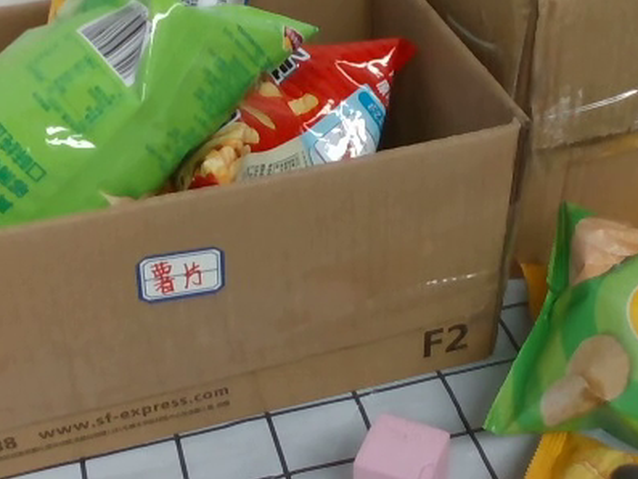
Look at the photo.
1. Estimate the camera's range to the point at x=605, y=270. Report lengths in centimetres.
About 47.1 cm.
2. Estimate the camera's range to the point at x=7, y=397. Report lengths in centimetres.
About 43.7 cm.
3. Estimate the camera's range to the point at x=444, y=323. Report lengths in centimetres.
About 49.7 cm.
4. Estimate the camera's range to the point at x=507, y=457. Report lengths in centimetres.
About 47.6 cm.
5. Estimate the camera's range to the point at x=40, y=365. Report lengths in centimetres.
About 43.0 cm.
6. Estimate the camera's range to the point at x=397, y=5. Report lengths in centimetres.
About 56.3 cm.
